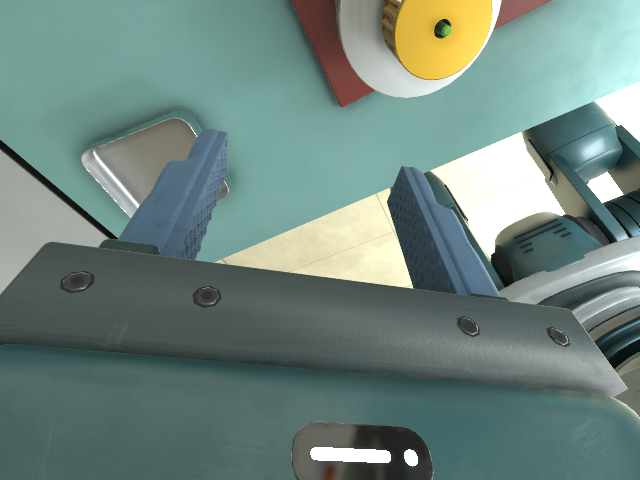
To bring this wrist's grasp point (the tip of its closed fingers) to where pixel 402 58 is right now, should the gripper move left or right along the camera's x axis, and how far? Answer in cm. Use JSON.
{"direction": "right", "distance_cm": 4.3}

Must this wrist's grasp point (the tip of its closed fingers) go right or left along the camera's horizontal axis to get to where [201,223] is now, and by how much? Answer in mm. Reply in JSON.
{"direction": "left", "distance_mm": 35}

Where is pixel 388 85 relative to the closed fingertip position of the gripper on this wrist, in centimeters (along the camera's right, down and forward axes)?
(4.6, -6.6, 6.4)

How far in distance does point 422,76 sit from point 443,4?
0.030 m

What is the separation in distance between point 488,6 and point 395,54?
0.044 meters

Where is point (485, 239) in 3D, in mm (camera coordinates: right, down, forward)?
(789, -2, 1617)

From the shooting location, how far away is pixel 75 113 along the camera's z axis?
1.141 ft

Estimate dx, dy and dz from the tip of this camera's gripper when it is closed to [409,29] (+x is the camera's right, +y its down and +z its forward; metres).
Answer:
(0.044, -0.067, 0.008)

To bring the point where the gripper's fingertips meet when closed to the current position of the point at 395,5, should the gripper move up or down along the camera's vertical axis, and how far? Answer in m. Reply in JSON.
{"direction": "up", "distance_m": 0.081}

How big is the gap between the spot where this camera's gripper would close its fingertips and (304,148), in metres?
0.242

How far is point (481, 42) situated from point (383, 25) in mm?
51

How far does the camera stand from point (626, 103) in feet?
3.984

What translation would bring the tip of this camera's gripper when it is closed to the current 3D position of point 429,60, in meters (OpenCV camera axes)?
(0.057, -0.057, 0.017)

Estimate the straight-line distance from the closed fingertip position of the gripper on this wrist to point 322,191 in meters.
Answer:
0.270

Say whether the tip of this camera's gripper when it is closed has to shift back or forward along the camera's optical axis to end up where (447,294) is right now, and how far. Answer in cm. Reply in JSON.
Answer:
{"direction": "back", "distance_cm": 7.6}

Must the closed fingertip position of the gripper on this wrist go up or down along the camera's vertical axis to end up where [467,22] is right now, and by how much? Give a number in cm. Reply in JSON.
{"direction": "up", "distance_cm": 6.9}

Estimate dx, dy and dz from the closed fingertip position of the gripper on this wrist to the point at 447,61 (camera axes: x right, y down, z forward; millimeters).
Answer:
(66, -57, 17)

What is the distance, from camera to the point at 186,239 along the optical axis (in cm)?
9.0

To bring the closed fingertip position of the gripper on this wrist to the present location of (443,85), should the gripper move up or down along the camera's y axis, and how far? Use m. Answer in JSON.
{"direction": "up", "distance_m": 0.067}

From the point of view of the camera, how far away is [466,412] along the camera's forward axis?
0.053 m
